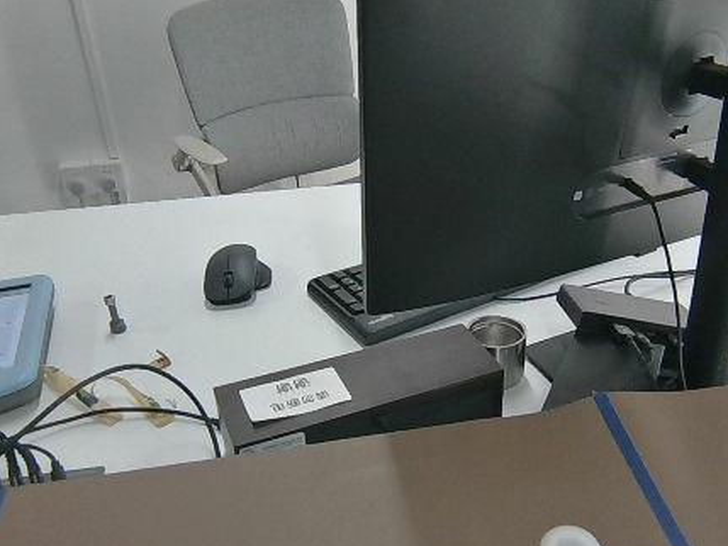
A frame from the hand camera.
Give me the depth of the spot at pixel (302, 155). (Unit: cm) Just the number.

201.1

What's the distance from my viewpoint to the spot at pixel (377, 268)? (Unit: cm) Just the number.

57.8

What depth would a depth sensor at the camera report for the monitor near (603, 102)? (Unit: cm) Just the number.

57.6

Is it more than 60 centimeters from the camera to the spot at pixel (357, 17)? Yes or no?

no

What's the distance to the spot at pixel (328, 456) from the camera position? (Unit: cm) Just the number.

51.1

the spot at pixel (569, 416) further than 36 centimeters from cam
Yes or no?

yes

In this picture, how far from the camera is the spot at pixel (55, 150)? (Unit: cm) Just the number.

235.7

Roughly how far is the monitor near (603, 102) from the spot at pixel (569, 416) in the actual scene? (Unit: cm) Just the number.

23.3

